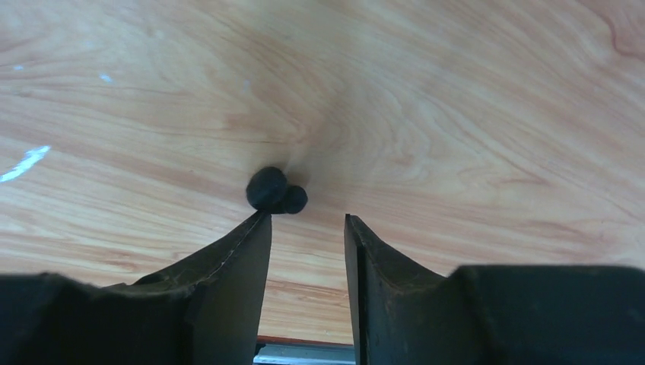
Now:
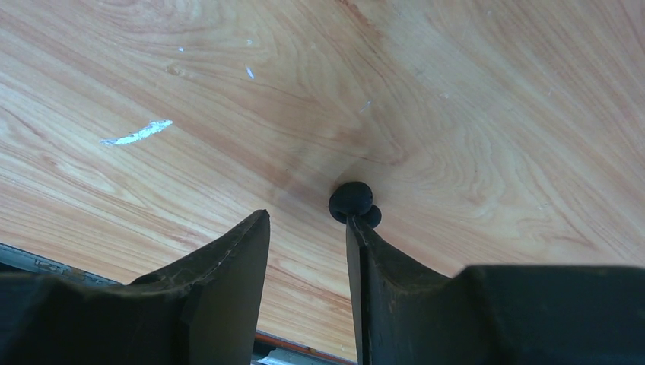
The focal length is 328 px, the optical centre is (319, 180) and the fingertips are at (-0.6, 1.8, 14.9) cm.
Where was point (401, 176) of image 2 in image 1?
[312, 151]
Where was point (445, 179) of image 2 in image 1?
[362, 145]
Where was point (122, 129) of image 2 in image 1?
[1, 166]
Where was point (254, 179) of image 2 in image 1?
[162, 187]
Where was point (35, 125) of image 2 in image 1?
out of view
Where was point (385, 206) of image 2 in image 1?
[308, 186]
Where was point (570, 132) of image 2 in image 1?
[479, 68]
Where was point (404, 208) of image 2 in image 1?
[328, 184]
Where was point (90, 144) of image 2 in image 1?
out of view
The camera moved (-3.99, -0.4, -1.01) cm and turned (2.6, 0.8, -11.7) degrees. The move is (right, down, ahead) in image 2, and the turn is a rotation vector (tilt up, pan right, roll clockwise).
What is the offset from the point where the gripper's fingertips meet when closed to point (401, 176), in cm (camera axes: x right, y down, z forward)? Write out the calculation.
In image 1: (312, 151)
Lens distortion: small
With the camera's turn undone = (312, 151) rotated by (-2.6, -0.8, 11.7) degrees = (312, 165)
Parallax in x = 312 − 401 = -89 px
Pixels from centre = 312 − 319 = -7 px
Depth = (focal length × move right − pixels from centre × move ahead) ÷ parallax = (328 × (-3.99) − (-7) × (-1.01)) ÷ (-89) = (-1308.72 − 7.07) ÷ (-89) = -1315.79 ÷ (-89) = 14.8 cm
Right of the camera = (x − centre x) × depth ÷ focal length = (401 − 319) × 14.8 ÷ 328 = 3.7 cm
Down from the camera = (y − centre y) × depth ÷ focal length = (176 − 180) × 14.8 ÷ 328 = -0.2 cm
Offset = (right, down, depth) − fingertips = (3.7, -0.2, 14.8) − (-0.6, 1.8, 14.9) = (4.3, -2.0, -0.1) cm
Between the fingers? maybe
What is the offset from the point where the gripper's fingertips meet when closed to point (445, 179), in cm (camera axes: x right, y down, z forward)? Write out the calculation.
In image 1: (362, 145)
Lens distortion: small
With the camera's turn undone = (362, 145) rotated by (-2.6, -0.8, 11.7) degrees = (362, 169)
Parallax in x = 362 − 445 = -83 px
Pixels from centre = 362 − 319 = 43 px
Depth = (focal length × move right − pixels from centre × move ahead) ÷ parallax = (328 × (-3.99) − 43 × (-1.01)) ÷ (-83) = (-1308.72 − (-43.43)) ÷ (-83) = -1265.29 ÷ (-83) = 15.2 cm
Right of the camera = (x − centre x) × depth ÷ focal length = (445 − 319) × 15.2 ÷ 328 = 5.8 cm
Down from the camera = (y − centre y) × depth ÷ focal length = (179 − 180) × 15.2 ÷ 328 = 0.0 cm
Offset = (right, down, depth) − fingertips = (5.8, 0.0, 15.2) − (-0.6, 1.8, 14.9) = (6.4, -1.8, 0.3) cm
Between the fingers? no
